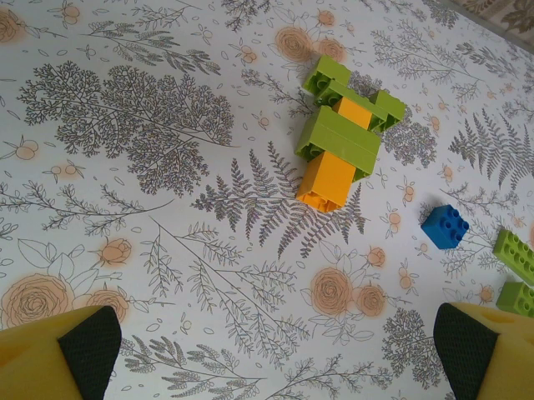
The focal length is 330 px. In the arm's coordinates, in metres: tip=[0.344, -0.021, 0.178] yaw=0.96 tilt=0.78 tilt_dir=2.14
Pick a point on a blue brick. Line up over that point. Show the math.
Blue brick: pixel (445, 228)
Spot straight below the gripper: (199, 299)
Error right in the picture ≈ 0.230 m
Error up in the picture ≈ 0.059 m
Picture right, in the arm's axes = (cos(yaw), sin(yaw)) = (cos(0.96), sin(0.96)) = (0.574, 0.819)
Picture up, in the arm's axes = (-sin(yaw), cos(yaw)) = (-0.819, 0.574)
Move = error right × picture right + error up × picture up = 0.230 × (0.574, 0.819) + 0.059 × (-0.819, 0.574) = (0.084, 0.222) m
Goal = tip + move = (0.344, -0.021) + (0.084, 0.222) = (0.428, 0.201) m
Length of the move = √(0.084² + 0.222²) = 0.237 m
Lined up before moving (within 0.02 m)? 0.237 ≥ 0.02, so no
